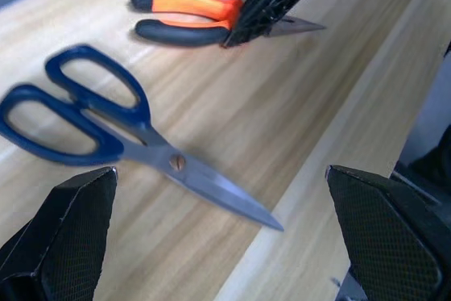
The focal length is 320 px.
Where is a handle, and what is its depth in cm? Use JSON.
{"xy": [109, 148], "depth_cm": 18.8}
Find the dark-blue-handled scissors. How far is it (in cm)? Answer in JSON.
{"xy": [181, 167], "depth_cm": 18.9}
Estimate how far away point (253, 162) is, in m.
0.21
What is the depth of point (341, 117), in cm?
23.8
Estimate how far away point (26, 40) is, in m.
0.22
